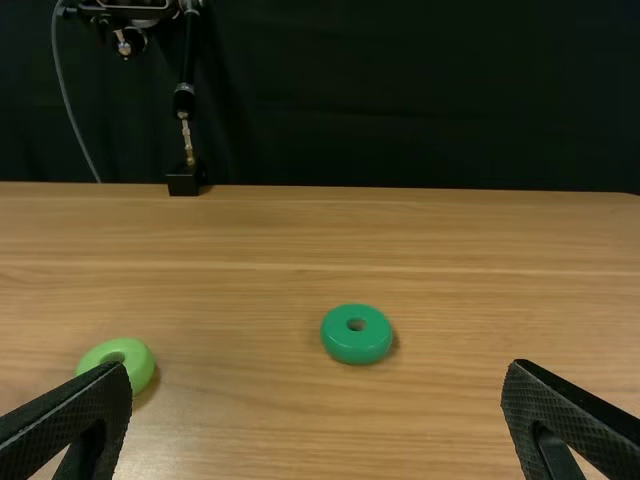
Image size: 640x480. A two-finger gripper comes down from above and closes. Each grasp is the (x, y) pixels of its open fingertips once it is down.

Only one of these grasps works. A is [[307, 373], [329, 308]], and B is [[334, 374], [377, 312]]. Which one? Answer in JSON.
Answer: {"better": "B", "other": "slips"}

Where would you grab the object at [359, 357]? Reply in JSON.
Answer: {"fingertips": [[309, 335], [404, 344]]}

